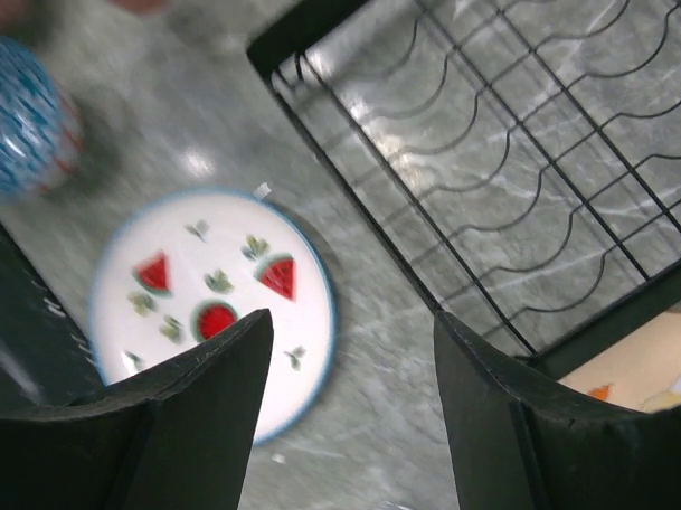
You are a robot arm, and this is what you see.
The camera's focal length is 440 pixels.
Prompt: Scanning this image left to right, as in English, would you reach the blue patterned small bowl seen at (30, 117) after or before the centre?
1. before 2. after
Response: 1.

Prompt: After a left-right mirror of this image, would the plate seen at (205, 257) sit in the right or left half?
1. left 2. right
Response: 2.

